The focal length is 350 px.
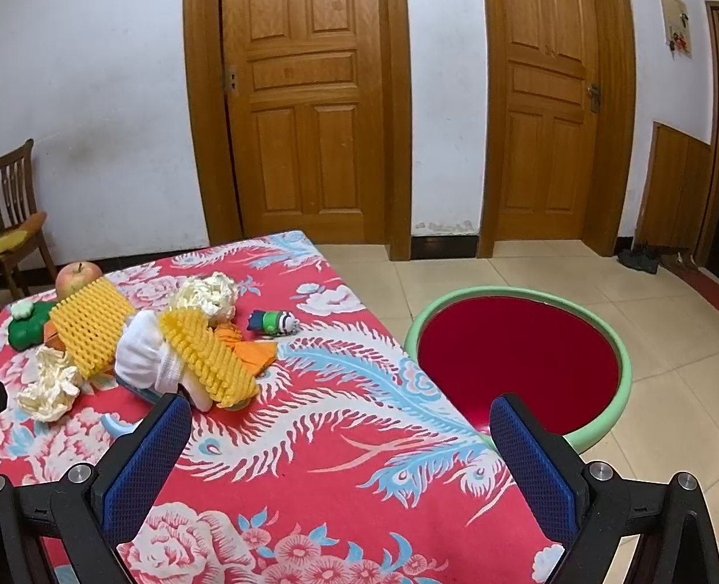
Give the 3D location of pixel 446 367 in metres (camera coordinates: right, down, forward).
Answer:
(0.115, 0.099, 0.455)

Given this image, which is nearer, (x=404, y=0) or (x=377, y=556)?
(x=377, y=556)

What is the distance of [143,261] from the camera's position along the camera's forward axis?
1654 millimetres

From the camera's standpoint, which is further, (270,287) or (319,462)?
(270,287)

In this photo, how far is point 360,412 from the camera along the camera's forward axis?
0.245 meters

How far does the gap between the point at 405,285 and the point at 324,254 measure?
505mm

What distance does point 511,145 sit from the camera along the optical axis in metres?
1.679

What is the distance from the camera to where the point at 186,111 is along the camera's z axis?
1304mm

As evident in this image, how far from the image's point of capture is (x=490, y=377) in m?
0.483

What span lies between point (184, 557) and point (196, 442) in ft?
0.298

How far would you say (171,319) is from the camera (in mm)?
215

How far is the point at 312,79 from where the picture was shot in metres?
1.498

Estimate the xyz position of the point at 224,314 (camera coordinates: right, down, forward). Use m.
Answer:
(-0.129, 0.021, 0.324)

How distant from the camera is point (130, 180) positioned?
1427mm

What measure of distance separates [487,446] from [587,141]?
2.198 m

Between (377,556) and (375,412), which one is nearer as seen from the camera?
(377,556)

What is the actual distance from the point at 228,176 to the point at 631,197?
2.300 metres
